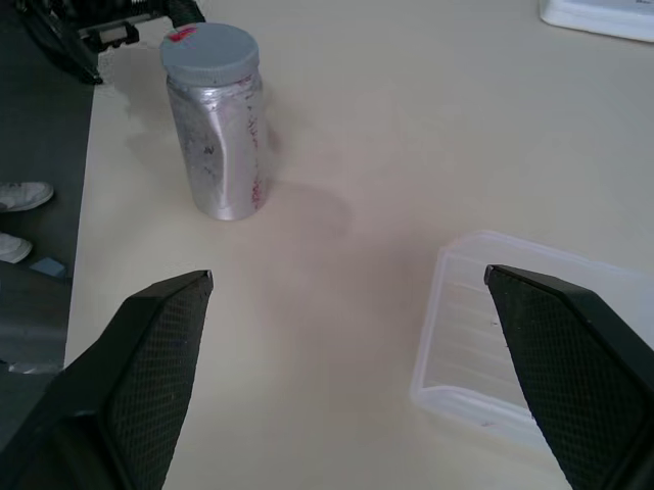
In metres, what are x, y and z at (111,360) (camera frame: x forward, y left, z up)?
(0.062, 0.032, -0.018)

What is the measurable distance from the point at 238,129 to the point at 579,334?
19.8 cm

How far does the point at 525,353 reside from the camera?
3.38 inches

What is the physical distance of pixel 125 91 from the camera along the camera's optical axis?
35.9 cm

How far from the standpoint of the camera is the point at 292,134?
0.347 m

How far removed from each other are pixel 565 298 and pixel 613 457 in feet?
0.084

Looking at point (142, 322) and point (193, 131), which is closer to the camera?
point (142, 322)

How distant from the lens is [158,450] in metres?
0.069

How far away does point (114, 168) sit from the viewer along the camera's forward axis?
0.304 metres

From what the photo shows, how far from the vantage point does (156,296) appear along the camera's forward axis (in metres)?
0.077

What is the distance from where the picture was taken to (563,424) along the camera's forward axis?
2.84 inches

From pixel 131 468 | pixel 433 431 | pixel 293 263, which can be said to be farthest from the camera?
pixel 293 263

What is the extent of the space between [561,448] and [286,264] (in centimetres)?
20.6

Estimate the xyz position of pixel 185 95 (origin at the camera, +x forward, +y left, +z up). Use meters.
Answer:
(0.210, 0.070, 0.075)

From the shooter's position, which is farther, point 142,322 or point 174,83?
point 174,83

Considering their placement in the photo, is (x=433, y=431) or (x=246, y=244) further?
(x=246, y=244)

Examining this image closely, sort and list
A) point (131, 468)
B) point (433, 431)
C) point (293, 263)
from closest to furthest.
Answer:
1. point (131, 468)
2. point (433, 431)
3. point (293, 263)

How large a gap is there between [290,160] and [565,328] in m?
0.275

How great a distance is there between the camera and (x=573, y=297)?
0.074 meters

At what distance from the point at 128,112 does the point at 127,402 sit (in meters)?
0.340

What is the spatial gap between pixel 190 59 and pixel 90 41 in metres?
0.116

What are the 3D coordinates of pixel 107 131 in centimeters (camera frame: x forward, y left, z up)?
(32.7, 17.2, 8.8)

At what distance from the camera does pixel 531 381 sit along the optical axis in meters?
0.083
